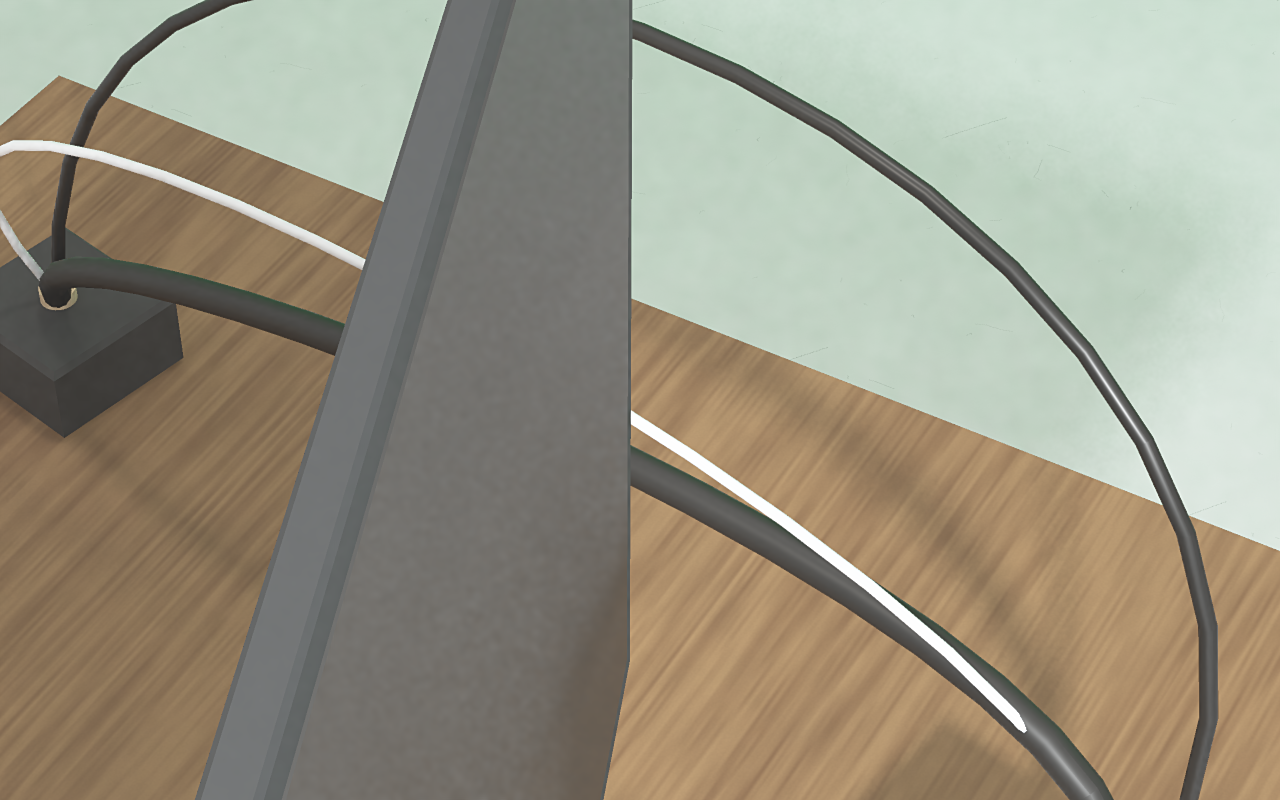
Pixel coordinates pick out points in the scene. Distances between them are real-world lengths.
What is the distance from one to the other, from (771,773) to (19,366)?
30.3 centimetres

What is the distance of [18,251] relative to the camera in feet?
3.34

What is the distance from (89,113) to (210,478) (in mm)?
142

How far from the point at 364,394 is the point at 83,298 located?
26.24 inches

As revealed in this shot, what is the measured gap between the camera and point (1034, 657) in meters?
0.96

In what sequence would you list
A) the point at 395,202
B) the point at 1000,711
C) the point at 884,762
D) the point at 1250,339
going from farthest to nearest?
the point at 1250,339 → the point at 884,762 → the point at 1000,711 → the point at 395,202

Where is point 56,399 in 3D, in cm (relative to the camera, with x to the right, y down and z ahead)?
(-20.1, 0.0, 102.0)

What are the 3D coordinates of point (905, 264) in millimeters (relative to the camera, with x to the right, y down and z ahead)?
(200, -102, 2228)

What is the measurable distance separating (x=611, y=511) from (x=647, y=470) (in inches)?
5.14

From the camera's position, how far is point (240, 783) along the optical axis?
1.138ft

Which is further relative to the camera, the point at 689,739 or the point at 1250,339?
the point at 1250,339

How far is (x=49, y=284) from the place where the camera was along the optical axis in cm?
100.8

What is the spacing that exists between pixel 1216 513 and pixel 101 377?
1171 millimetres

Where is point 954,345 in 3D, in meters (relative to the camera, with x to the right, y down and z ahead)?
(0.230, -0.040, 2.164)

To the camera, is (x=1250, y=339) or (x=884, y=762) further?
(x=1250, y=339)

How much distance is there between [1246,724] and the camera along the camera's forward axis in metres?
0.94

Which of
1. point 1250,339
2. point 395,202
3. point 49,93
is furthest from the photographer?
point 1250,339

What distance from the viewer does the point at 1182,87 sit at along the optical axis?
2.38 m

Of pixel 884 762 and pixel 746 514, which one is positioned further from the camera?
pixel 884 762

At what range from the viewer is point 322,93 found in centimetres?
237.4

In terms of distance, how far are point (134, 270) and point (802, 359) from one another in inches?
48.40

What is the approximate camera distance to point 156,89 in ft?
7.80

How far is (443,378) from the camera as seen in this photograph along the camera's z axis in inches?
17.33
